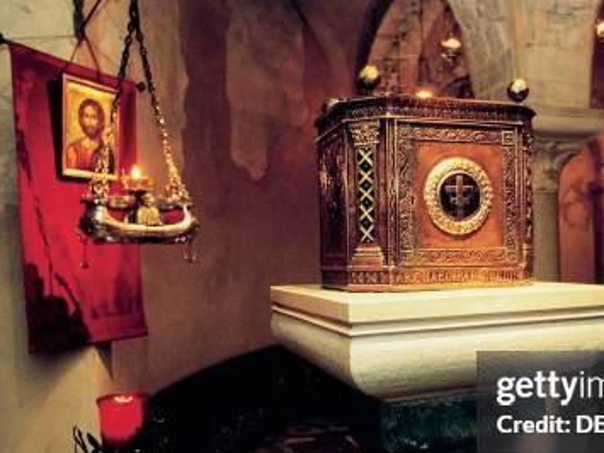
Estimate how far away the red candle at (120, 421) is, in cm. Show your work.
Edges: (120, 392), (120, 444)
True size ≈ 24.7 cm
Size in the image = 444 - 392 = 52 px
Focal length ≈ 560 px
Depth = focal length * true size / size in the image = 560 * 24.7 / 52 = 266.0 cm
